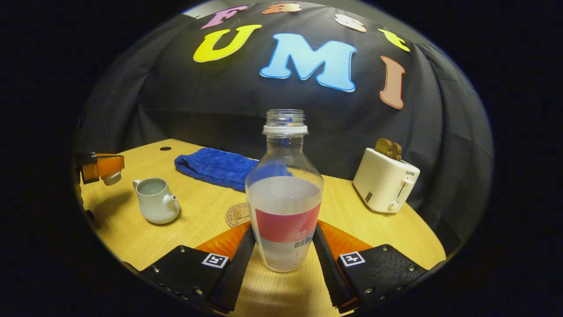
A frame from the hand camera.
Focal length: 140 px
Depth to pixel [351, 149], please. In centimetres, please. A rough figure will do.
49 cm
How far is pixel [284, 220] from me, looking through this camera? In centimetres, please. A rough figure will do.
8 cm
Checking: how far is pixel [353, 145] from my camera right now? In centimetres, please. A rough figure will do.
48 cm
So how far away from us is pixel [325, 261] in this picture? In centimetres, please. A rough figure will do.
8 cm
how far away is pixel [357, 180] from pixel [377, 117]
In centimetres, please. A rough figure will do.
29 cm
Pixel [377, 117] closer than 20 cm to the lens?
no
